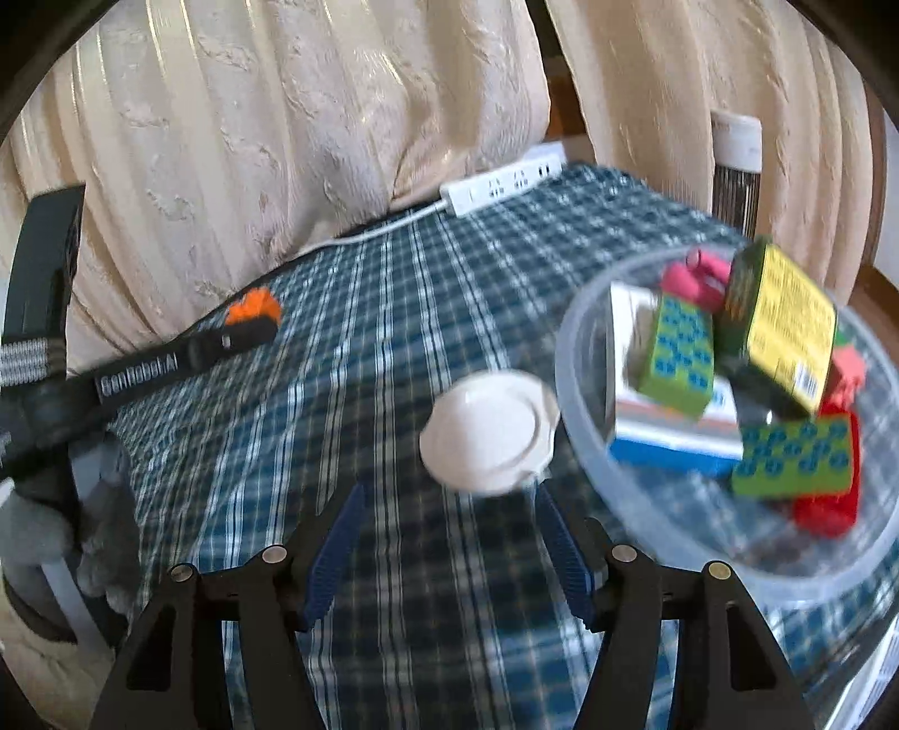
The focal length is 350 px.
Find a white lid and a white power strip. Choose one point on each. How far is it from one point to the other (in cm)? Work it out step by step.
White lid: pixel (485, 439), depth ~ 15.1 cm
White power strip: pixel (472, 194), depth ~ 38.9 cm
Difference in the image plane ~ 27.8 cm
Depth difference = 38.9 - 15.1 = 23.8 cm
Total distance = sqrt(difference in the image plane**2 + depth difference**2) = sqrt(27.8**2 + 23.8**2) = 36.6 cm
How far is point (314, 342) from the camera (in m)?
0.303
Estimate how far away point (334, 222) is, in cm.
47.6
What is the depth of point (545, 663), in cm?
10.0
